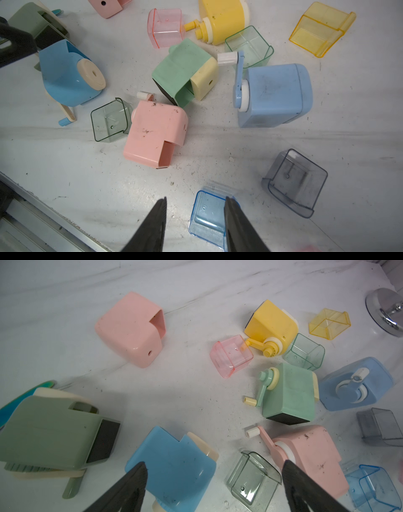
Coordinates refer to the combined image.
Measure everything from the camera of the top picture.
* **more distant of the pale blue crank sharpener at (x=274, y=93) / the pink plastic sharpener at (x=153, y=131):** pink plastic sharpener
* **camera range to the smoky grey-blue tray at (x=294, y=183) (millimetres):** 196
* **foreground pick, the surface at (x=38, y=215) vs the surface at (x=293, y=187):** surface at (x=293, y=187)
* **the surface at (x=176, y=103) depth (millimetres):** 207
* **farther one between the surface at (x=222, y=64) and the surface at (x=335, y=241):** surface at (x=335, y=241)
* **the surface at (x=223, y=115) depth (from camera) (millimetres):** 226
* **the smoky grey-blue tray at (x=294, y=183) to the pale blue crank sharpener at (x=274, y=93) straight line (millimetres):** 130
* **range to the surface at (x=110, y=145) (millimetres):** 236
